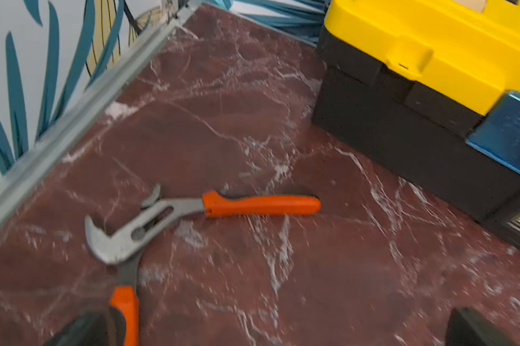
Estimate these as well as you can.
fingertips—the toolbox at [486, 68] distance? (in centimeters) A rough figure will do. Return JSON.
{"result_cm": 24}
